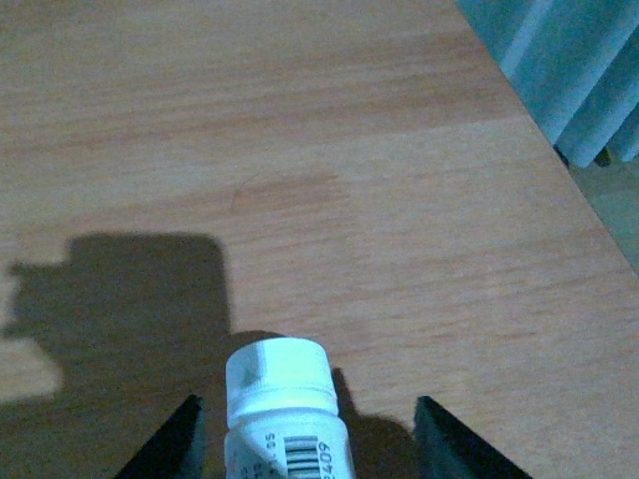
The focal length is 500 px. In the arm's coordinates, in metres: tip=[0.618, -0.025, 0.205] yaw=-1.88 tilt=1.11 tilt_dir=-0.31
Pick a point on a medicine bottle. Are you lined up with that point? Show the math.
Medicine bottle: at (284, 477)
Going straight down, the gripper lands at: (304, 414)
Gap right in the picture: about -0.004 m
Gap up in the picture: about -0.012 m
Picture right, in the arm's axes = (cos(yaw), sin(yaw)) = (cos(-1.88), sin(-1.88)) = (-0.304, -0.953)
Picture up, in the arm's axes = (-sin(yaw), cos(yaw)) = (0.953, -0.304)
Move = gap right * picture right + gap up * picture up = -0.004 * (-0.304, -0.953) + (-0.012) * (0.953, -0.304) = (-0.010, 0.007) m
New position = tip + move = (0.618, -0.025) + (-0.010, 0.007) = (0.608, -0.018) m
Length of the move = sqrt((-0.010)^2 + 0.007^2) = 0.012 m
Lined up (within 0.02 m)? 0.012 < 0.02, so yes
